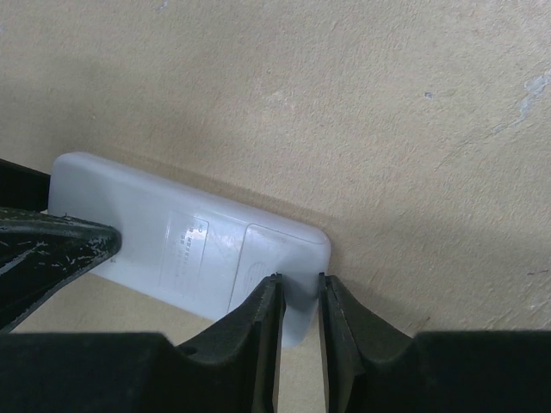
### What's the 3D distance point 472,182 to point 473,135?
1.8 cm

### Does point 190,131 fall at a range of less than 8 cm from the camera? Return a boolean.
false

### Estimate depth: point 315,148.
15.3 cm

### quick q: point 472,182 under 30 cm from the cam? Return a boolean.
true

